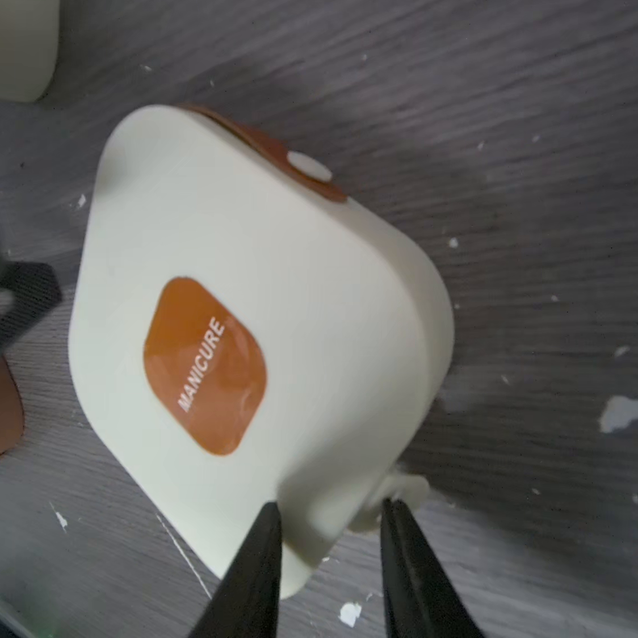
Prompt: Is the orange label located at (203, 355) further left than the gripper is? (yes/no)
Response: yes

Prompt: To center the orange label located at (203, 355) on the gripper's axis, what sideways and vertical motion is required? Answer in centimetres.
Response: left by 3.6 centimetres, up by 3.5 centimetres

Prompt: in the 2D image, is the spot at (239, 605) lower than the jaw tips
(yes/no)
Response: yes

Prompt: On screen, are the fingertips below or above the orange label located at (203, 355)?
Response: below

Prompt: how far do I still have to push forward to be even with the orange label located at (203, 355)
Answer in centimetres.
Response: approx. 1.5 centimetres

